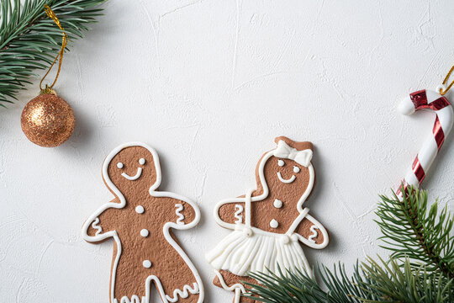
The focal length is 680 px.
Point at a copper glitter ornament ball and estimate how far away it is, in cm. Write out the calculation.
Location: (48, 120)
Opposite edges: (22, 112), (73, 129)
Size in pixels = √((73 − 22)² + (129 − 112)²) = 54 px
Physical size ≈ 3.5 cm
Distance = focal length × physical size / size in pixels = 680 × 3.5 / 54 = 44.1 cm
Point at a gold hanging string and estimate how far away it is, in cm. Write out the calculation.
Location: (60, 54)
Opposite edges: (51, 93), (53, 11)
Size in pixels = √((53 − 51)² + (93 − 11)²) = 82 px
Physical size ≈ 5.2 cm
Distance = focal length × physical size / size in pixels = 680 × 5.2 / 82 = 43.1 cm
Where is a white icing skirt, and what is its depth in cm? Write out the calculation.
Location: (257, 252)
Opposite edges: (207, 253), (303, 253)
Size in pixels = 303 − 207 = 96 px
Physical size ≈ 6.3 cm
Distance = focal length × physical size / size in pixels = 680 × 6.3 / 96 = 44.6 cm
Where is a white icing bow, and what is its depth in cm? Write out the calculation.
Location: (292, 154)
Opposite edges: (276, 148), (310, 159)
Size in pixels = √((310 − 276)² + (159 − 148)²) = 36 px
Physical size ≈ 2.4 cm
Distance = focal length × physical size / size in pixels = 680 × 2.4 / 36 = 45.3 cm
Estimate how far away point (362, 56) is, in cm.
46.1
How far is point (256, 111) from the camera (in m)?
0.462
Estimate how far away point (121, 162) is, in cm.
45.9
